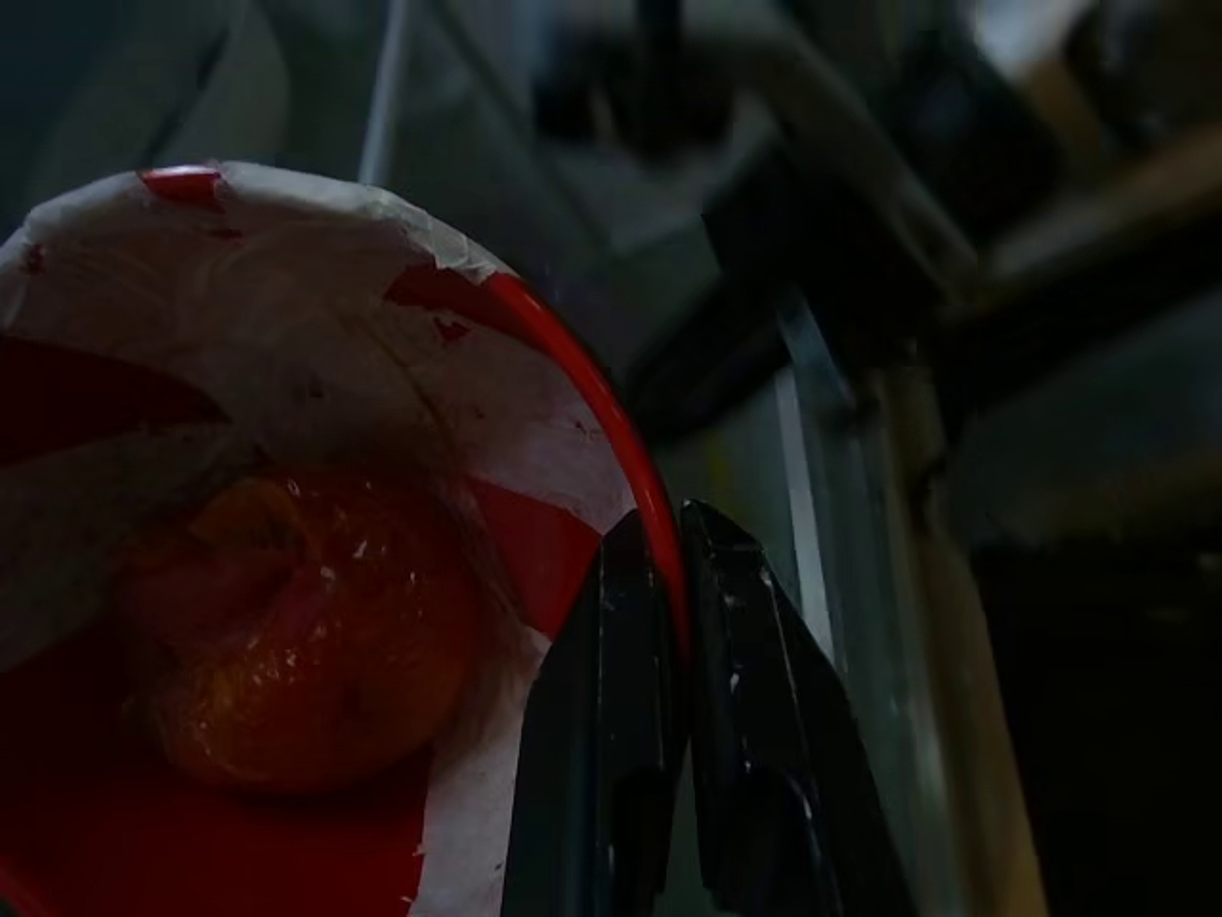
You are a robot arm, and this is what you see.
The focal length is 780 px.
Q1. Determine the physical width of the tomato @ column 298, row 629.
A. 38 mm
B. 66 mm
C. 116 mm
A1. B

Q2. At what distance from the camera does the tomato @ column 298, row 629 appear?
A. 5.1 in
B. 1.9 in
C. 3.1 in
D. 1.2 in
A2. A

